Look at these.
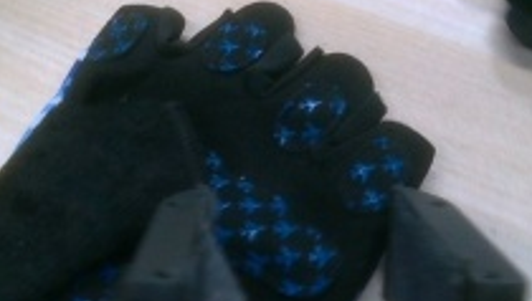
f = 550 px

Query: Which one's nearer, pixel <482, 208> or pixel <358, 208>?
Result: Looks like pixel <358, 208>.
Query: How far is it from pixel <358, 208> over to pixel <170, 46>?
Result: That's roughly 0.061 m.
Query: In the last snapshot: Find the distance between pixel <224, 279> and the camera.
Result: The depth is 0.089 m.
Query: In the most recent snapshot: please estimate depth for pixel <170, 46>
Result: Around 0.130 m.
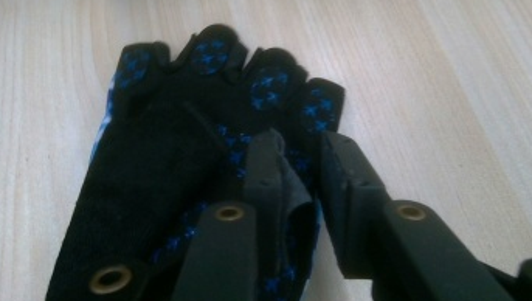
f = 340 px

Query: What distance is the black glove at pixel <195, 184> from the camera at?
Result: Roughly 0.094 m.
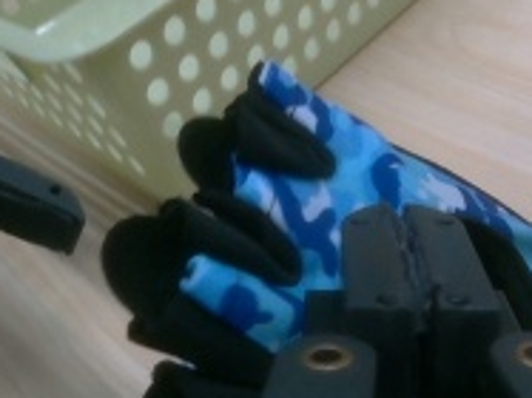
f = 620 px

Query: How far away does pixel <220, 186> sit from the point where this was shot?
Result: I'd say 0.134 m.
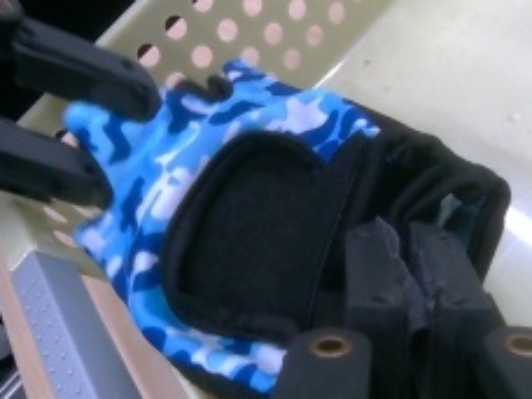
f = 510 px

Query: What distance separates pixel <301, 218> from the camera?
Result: It's about 0.129 m away.
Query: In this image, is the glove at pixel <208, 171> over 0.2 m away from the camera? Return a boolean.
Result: false
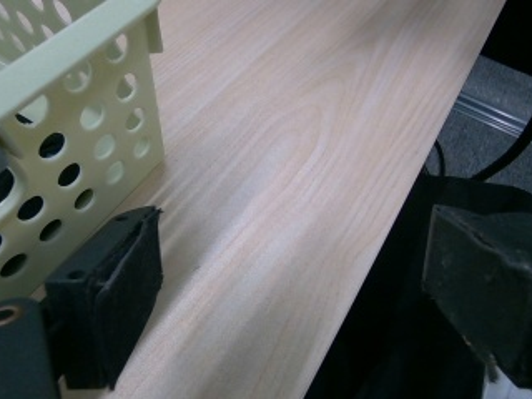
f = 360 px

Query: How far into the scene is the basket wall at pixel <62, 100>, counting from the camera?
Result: 0.095 m from the camera.
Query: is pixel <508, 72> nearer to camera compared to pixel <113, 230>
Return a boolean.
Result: false
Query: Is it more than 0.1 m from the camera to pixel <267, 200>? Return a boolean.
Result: true
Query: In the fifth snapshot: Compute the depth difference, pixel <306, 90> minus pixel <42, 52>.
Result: By about 0.124 m.
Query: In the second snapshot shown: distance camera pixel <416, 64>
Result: It's 0.138 m away.
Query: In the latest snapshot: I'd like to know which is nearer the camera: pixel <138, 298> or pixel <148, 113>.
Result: Pixel <138, 298> sits closer.
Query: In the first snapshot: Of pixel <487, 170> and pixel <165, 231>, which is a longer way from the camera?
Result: Pixel <487, 170>, by depth.
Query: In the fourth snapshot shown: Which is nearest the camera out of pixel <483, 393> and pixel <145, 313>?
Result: Should be pixel <483, 393>.
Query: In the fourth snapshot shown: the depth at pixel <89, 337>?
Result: That's 0.137 m.
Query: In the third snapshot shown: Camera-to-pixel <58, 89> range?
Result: Looks like 0.242 m.
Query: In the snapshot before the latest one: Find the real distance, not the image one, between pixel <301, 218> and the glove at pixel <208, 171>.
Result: Around 0.029 m, point to point.
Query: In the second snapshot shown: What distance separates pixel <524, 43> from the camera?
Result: Its depth is about 0.139 m.
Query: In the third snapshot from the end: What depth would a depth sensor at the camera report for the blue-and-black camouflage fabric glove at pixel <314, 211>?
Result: Close to 0.122 m.
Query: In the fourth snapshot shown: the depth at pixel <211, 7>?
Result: 0.214 m from the camera.
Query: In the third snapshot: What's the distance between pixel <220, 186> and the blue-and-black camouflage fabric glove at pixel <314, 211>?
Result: Approximately 0.023 m.
